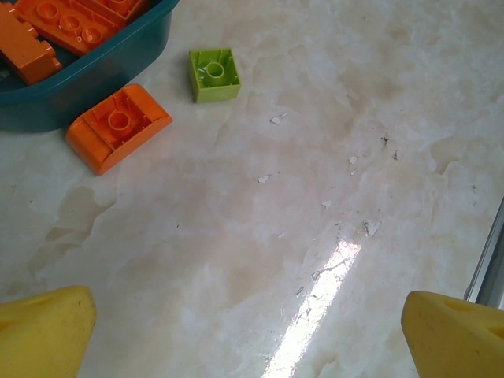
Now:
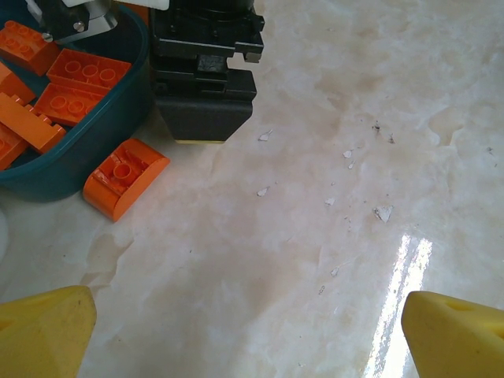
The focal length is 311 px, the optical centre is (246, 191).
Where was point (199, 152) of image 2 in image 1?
[206, 118]
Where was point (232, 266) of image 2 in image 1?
[218, 250]
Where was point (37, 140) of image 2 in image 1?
[18, 56]
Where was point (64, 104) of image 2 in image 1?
[56, 15]
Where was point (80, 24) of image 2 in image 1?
moved
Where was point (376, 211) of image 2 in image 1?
[365, 223]
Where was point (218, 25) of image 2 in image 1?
moved
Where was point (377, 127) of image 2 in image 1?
[385, 140]
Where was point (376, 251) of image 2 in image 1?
[357, 262]
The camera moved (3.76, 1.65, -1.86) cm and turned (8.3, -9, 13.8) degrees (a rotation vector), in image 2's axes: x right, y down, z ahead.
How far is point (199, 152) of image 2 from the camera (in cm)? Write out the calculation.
Same point in image 1: (206, 118)
Lens distortion: small
Without the rotation = (206, 118) rotated by (-8.3, 9, -13.8) degrees = (245, 170)
Disparity in x = 245 - 199 = 46 px
Pixels from centre = 245 - 246 = -1 px
Depth = (focal length * move right - pixels from centre * move ahead) / disparity = (311 * 3.76 - (-1) * (-1.86)) / 46 = (1169.36 - 1.86) / 46 = 1167.5 / 46 = 25.4 cm
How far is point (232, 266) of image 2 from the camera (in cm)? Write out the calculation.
Same point in image 1: (218, 250)
Lens distortion: small
Without the rotation = (218, 250) rotated by (-8.3, 9, -13.8) degrees = (288, 297)
Disparity in x = 288 - 232 = 56 px
Pixels from centre = 288 - 246 = 42 px
Depth = (focal length * move right - pixels from centre * move ahead) / disparity = (311 * 3.76 - 42 * (-1.86)) / 56 = (1169.36 - (-78.12)) / 56 = 1247.48 / 56 = 22.3 cm
